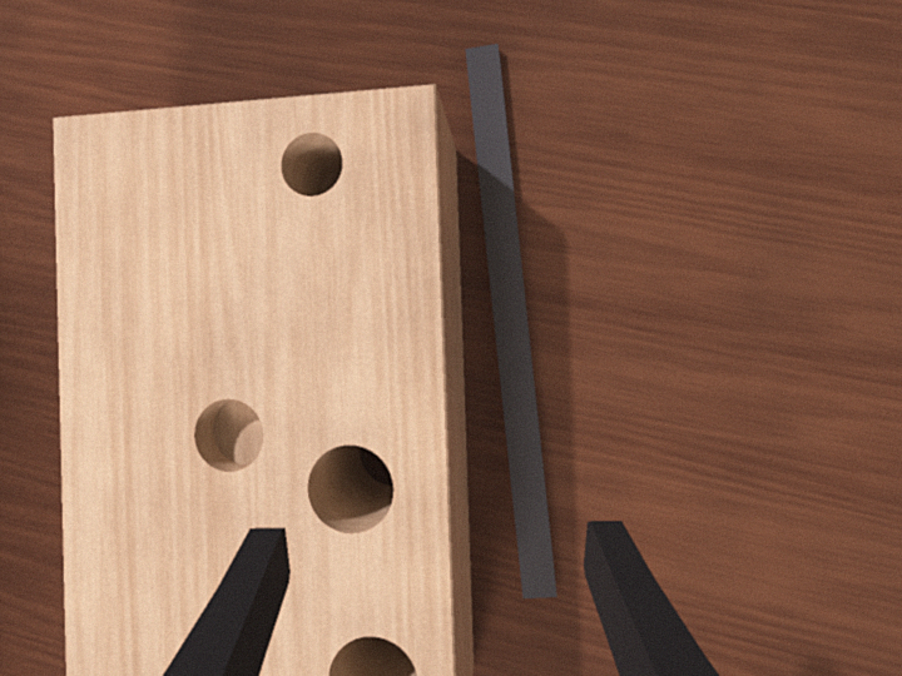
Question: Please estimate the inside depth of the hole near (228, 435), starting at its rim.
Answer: around 0.3 in

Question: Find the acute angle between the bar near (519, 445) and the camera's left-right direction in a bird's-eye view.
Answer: around 84°

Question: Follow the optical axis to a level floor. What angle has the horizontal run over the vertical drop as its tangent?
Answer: around 7°

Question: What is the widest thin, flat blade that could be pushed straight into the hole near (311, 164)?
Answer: around 0.6 in

